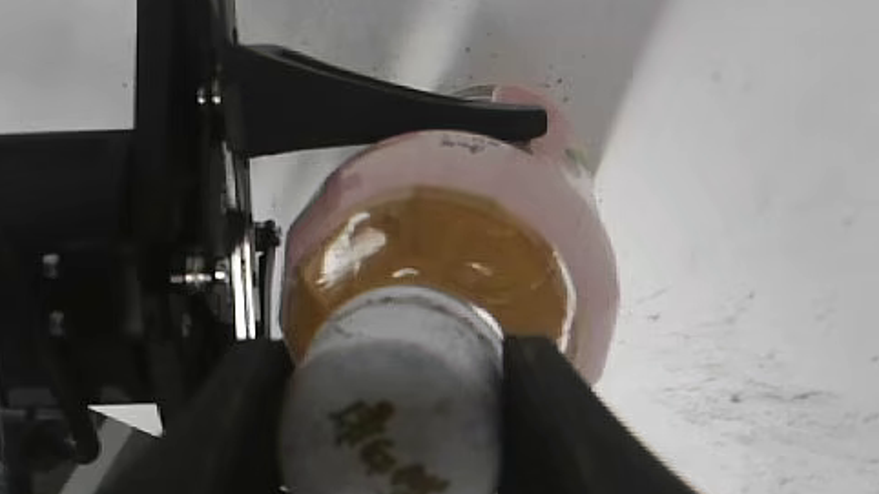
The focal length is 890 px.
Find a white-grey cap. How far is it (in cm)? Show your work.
Pixel: (389, 438)
Edges: (281, 419), (498, 424)
Size in pixels = √((498 − 281)² + (424 − 419)²) = 217 px
Real size ≈ 2.5 cm
Depth = focal length × real size ÷ size in pixels = 890 × 2.5 ÷ 217 = 10.3 cm
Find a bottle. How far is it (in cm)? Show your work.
Pixel: (449, 241)
Edges: (281, 320), (611, 325)
Size in pixels = √((611 − 281)² + (325 − 320)²) = 330 px
Real size ≈ 5.5 cm
Depth = focal length × real size ÷ size in pixels = 890 × 5.5 ÷ 330 = 14.8 cm
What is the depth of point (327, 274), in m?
0.14
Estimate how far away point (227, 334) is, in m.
0.20
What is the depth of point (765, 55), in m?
0.29
